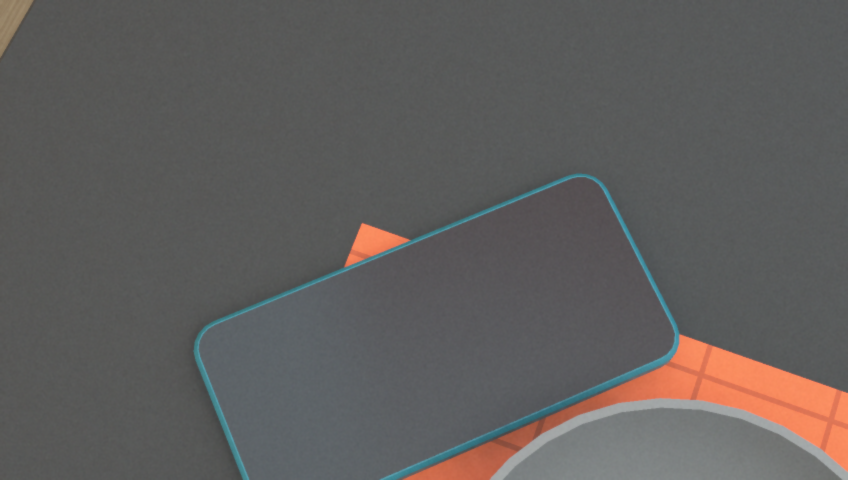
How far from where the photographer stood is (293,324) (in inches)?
20.87

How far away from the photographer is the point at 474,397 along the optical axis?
0.522 m

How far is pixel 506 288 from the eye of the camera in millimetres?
535

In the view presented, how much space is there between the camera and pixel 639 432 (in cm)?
48.5

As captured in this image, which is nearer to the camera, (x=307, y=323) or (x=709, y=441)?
(x=709, y=441)

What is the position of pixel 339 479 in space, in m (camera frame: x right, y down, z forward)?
(-0.029, 0.081, 0.512)

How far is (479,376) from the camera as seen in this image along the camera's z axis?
524 millimetres

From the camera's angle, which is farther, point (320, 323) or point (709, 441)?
point (320, 323)

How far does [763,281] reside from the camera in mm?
545

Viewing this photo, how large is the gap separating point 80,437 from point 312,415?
0.082 m

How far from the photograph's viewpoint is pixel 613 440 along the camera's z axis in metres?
0.487

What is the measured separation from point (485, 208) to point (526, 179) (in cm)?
1.9

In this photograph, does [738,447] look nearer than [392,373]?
Yes

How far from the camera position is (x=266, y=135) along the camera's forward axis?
56.4 centimetres

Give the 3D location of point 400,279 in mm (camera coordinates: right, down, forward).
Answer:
(-8, 14, 536)

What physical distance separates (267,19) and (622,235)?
0.525ft

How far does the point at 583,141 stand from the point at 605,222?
37mm
